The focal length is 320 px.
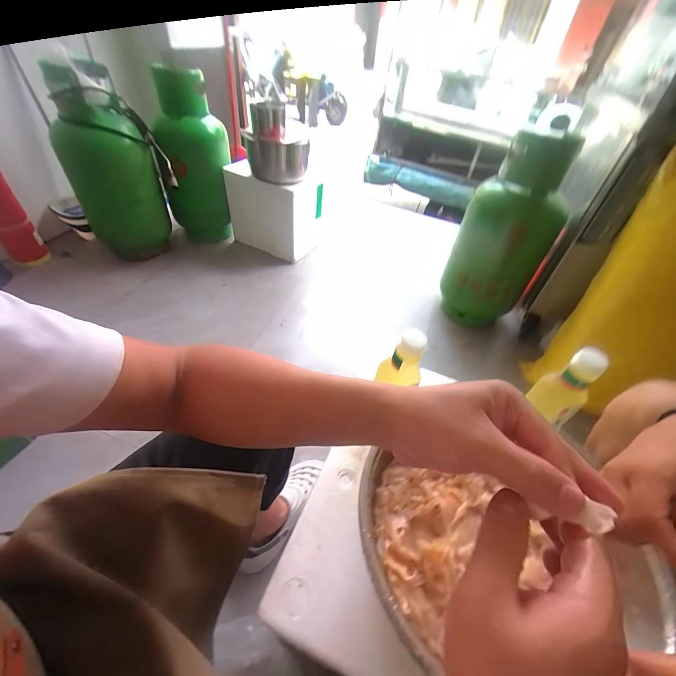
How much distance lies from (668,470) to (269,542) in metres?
0.680

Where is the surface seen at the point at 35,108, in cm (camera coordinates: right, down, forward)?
(-132.9, -100.9, 139.8)

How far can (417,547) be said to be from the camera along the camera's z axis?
39.7 centimetres

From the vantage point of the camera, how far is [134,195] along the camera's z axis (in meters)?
1.337

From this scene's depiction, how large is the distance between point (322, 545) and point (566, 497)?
0.374 m

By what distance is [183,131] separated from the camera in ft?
4.697

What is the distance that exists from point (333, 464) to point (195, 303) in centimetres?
121.9

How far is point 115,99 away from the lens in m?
1.199

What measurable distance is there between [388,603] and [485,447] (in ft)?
0.812

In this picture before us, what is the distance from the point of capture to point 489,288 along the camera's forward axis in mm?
1234

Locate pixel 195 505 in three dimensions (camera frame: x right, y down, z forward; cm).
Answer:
(-16.1, 19.0, 36.1)

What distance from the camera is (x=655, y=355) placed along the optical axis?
2.719 ft

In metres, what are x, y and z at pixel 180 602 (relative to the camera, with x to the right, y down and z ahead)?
(-0.172, 0.290, 0.349)

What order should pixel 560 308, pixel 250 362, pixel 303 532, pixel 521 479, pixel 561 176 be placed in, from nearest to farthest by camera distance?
pixel 521 479
pixel 250 362
pixel 303 532
pixel 561 176
pixel 560 308

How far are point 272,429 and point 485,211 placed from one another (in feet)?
3.582

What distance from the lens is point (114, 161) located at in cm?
121.2

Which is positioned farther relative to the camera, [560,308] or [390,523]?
[560,308]

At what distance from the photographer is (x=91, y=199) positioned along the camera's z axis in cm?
131.8

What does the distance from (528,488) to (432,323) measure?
1310mm

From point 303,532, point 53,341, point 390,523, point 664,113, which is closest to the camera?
point 53,341

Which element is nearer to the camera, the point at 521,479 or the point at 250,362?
the point at 521,479

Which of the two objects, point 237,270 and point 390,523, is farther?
point 237,270

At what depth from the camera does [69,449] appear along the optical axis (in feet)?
2.149
